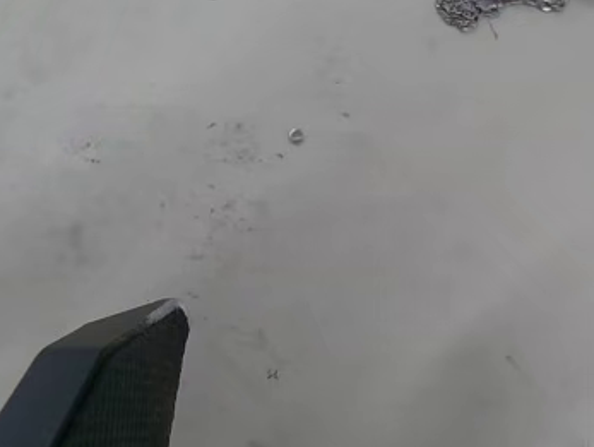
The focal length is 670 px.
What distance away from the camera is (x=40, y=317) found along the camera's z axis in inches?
5.52

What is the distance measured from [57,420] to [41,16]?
0.389 feet

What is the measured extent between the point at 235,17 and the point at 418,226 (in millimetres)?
64

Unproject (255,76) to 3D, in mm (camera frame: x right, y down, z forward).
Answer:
(-9, -33, 157)

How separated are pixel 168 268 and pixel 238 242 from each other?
16 mm

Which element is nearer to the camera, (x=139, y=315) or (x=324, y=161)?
(x=139, y=315)

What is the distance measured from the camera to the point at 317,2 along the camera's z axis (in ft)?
0.53

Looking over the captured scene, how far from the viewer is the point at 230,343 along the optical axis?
140mm

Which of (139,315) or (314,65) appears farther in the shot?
(314,65)

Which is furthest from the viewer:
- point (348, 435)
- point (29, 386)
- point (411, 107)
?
point (411, 107)

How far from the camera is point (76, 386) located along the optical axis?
0.07 metres

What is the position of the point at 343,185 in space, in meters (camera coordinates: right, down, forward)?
(0.010, -0.008, 0.151)

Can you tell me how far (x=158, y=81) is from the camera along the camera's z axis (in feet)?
0.51

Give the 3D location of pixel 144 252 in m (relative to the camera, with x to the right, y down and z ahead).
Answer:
(-0.032, 0.006, 0.145)

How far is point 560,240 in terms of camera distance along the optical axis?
0.488ft

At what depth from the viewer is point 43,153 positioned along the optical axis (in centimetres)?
15.0

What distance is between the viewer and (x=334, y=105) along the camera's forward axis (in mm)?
156

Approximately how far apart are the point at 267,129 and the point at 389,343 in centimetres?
5.5

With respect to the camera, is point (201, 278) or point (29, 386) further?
point (201, 278)

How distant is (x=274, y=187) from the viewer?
5.89 inches

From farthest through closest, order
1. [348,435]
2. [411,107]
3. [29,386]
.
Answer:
[411,107]
[348,435]
[29,386]
